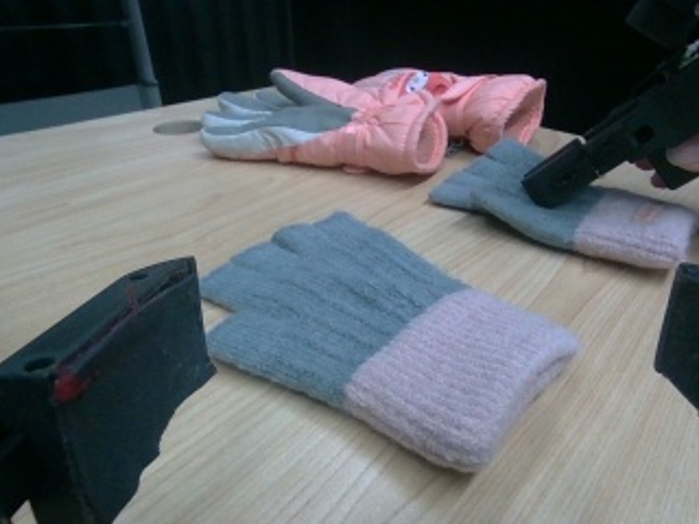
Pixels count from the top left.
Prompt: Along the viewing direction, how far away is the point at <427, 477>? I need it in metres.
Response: The camera is 0.144m from the point at <427, 477>.

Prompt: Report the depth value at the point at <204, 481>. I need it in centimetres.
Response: The depth is 14.6cm.

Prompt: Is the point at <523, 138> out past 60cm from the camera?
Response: no

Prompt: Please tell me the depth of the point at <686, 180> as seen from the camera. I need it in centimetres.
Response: I'd estimate 24.3cm.

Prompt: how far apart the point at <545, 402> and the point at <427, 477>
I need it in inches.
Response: Around 2.2in, point to point.

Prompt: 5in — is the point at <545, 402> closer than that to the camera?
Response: no

